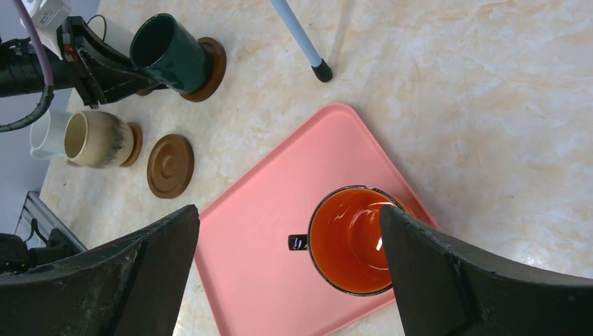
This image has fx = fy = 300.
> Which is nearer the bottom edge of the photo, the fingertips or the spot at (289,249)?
The spot at (289,249) is closer to the bottom edge than the fingertips.
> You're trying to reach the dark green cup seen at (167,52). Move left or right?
That's left.
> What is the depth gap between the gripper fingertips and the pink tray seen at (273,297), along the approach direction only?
4 centimeters from the fingertips.
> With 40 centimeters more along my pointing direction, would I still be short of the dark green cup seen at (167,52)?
no
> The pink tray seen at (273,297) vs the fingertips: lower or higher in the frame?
In the frame, the pink tray seen at (273,297) appears lower than the fingertips.
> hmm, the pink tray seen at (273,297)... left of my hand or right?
Confirmed: left.
